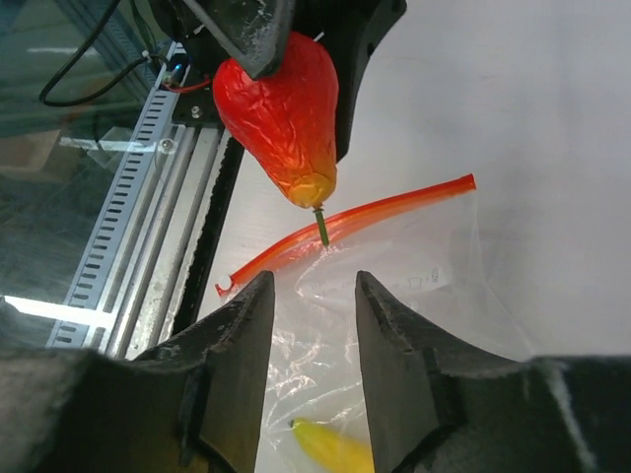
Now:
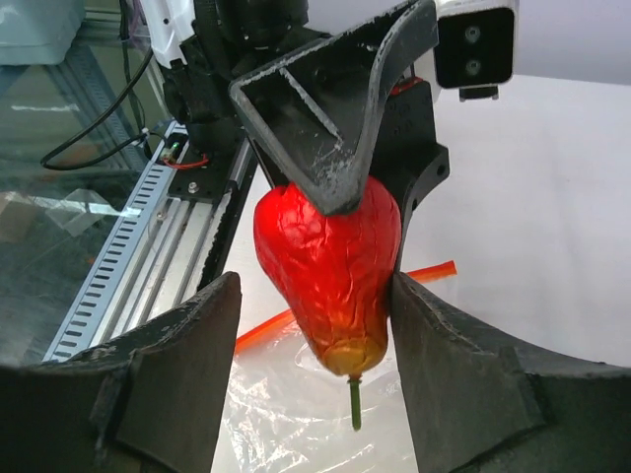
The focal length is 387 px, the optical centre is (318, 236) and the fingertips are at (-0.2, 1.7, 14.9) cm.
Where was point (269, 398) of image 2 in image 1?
[278, 325]
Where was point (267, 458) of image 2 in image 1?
[279, 383]
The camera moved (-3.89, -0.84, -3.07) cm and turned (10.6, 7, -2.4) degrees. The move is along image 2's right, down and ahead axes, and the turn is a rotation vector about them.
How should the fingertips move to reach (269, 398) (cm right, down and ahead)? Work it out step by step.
Same point in image 1: (278, 325)
Lens distortion: small
With the camera's turn undone = (278, 325) rotated by (-10.6, -7, 2.4) degrees = (219, 405)
Disparity in x = 219 - 269 = -50 px
Pixels from centre = 219 - 318 = -99 px
Depth = (focal length × move right - pixels from centre × move ahead) / disparity = (387 × (-3.89) - (-99) × (-3.07)) / (-50) = (-1505.43 - 303.93) / (-50) = -1809.36 / (-50) = 36.2 cm
Right of the camera = (x - centre x) × depth / focal length = (269 - 318) × 36.2 / 387 = -4.6 cm
Down from the camera = (y - centre y) × depth / focal length = (398 - 236) × 36.2 / 387 = 15.2 cm
From the fingertips = (right, down, depth) - fingertips = (-4.6, 15.2, 36.2) - (-0.2, 1.7, 14.9) = (-4.4, 13.5, 21.3) cm
Between the fingers? no
